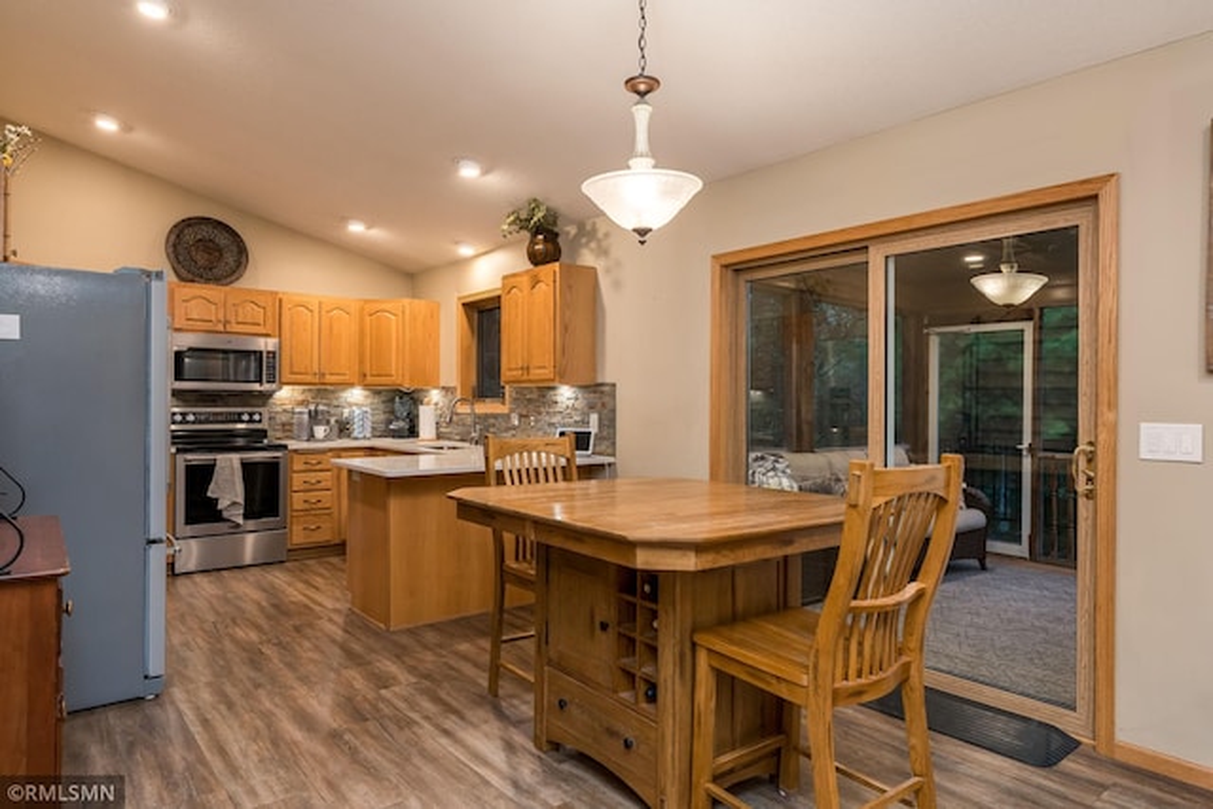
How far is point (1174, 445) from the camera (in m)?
2.48
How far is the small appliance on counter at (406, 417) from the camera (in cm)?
699.2
